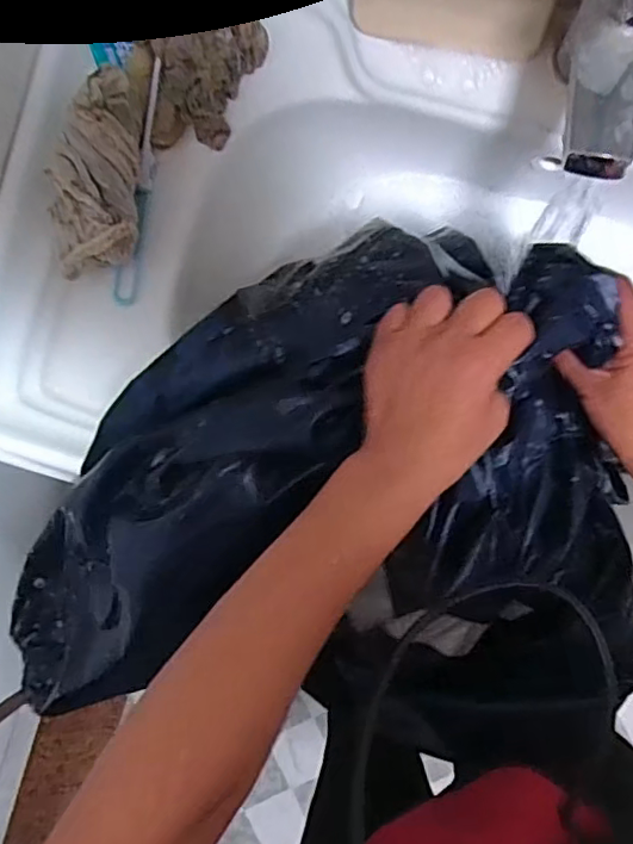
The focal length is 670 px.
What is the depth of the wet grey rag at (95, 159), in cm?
51.7
